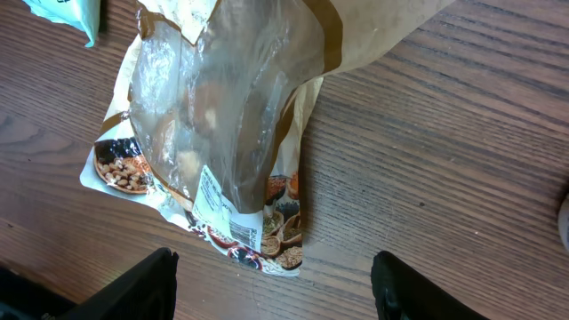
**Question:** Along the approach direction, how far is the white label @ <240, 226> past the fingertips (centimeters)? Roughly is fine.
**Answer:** Approx. 4 centimeters

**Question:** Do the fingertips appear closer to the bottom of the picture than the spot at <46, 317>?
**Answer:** No

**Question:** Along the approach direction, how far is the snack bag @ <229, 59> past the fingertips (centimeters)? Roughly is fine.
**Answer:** Approx. 5 centimeters

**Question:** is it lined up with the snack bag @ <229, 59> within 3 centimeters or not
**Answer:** No

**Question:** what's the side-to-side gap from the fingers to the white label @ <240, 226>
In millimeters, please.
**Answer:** Left by 20 millimeters

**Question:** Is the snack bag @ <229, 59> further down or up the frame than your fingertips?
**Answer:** Up

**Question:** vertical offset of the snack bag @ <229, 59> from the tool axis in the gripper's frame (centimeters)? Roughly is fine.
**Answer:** Up by 6 centimeters

